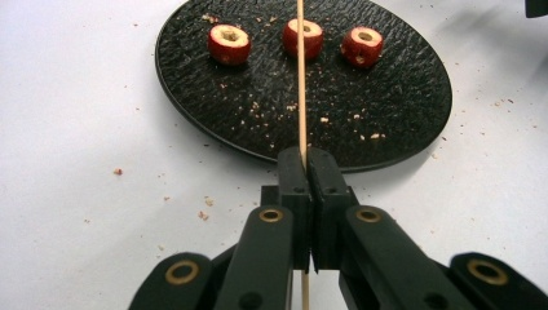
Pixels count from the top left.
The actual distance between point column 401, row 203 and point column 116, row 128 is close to 17.7cm.
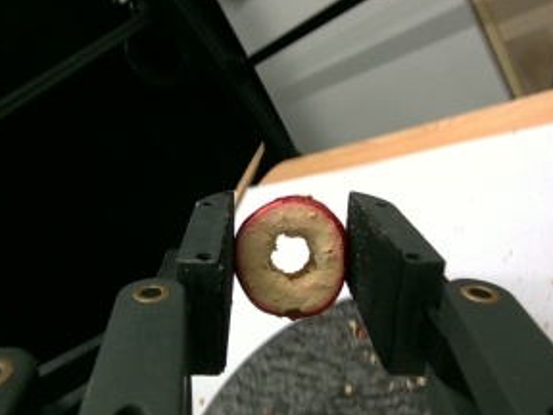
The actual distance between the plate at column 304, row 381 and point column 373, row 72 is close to 149.1cm.
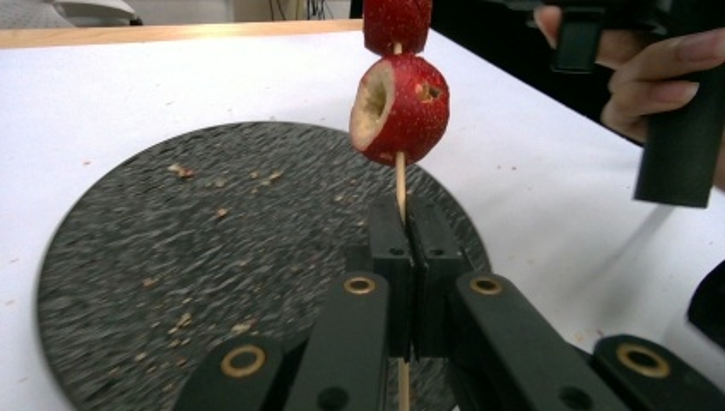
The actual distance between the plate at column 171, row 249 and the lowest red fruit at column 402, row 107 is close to 14.0cm.
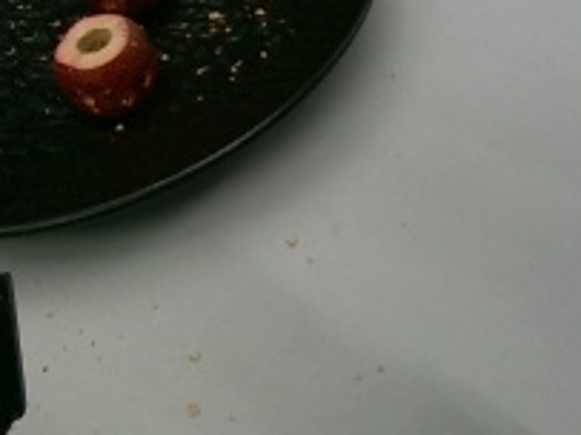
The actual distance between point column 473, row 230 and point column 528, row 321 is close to 2.7cm.
